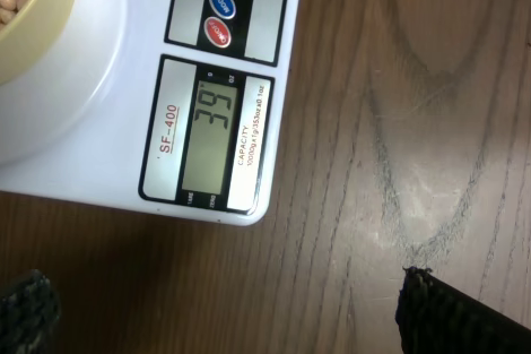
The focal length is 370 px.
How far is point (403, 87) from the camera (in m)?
0.206
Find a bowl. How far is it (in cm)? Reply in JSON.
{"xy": [18, 45], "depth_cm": 11.8}
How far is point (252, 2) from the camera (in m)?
0.182
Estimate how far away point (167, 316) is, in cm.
18.6
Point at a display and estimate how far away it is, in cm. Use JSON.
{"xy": [211, 123], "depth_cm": 17.5}
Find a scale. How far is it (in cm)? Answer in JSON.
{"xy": [133, 126], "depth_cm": 16.7}
